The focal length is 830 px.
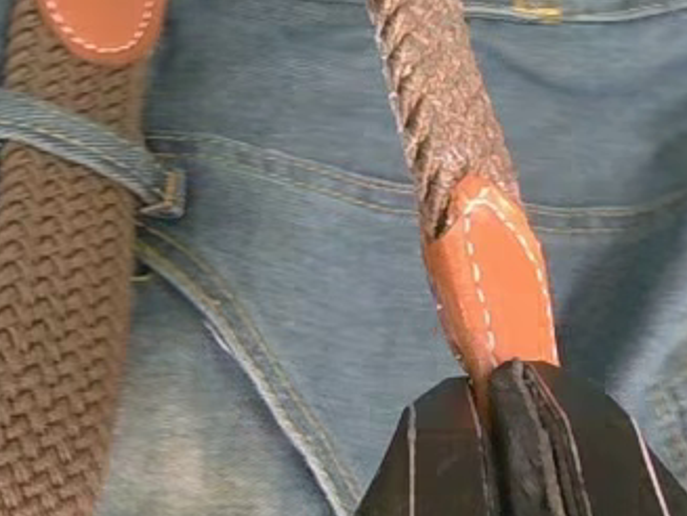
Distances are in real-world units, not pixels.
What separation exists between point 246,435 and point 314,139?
0.09 m

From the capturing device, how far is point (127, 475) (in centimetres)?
19.2

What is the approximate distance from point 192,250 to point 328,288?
0.04 meters

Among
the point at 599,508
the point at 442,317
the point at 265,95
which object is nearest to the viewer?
the point at 599,508

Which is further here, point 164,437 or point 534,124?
point 534,124

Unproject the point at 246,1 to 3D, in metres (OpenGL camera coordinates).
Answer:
(-0.026, 0.072, -0.241)

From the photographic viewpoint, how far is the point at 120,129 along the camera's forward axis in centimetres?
20.3

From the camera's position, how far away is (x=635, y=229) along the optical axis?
268mm

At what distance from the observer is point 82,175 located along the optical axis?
190 millimetres

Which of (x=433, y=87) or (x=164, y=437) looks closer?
(x=433, y=87)

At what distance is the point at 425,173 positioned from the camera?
0.336ft

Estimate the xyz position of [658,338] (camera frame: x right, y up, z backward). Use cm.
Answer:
(10.0, -2.5, -25.0)

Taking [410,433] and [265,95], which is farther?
[265,95]

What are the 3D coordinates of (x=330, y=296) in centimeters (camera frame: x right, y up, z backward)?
(-0.3, -1.1, -22.6)

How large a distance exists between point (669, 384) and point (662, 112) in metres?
0.10

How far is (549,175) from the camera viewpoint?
0.889ft

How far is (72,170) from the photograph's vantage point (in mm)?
189

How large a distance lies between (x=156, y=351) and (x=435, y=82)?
0.11 m

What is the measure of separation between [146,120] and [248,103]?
2.9 cm

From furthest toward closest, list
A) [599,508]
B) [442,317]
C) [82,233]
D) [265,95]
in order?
[265,95] → [82,233] → [442,317] → [599,508]

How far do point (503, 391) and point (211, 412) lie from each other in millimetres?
134

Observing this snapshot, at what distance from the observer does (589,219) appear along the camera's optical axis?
0.887ft

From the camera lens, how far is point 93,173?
0.19 m
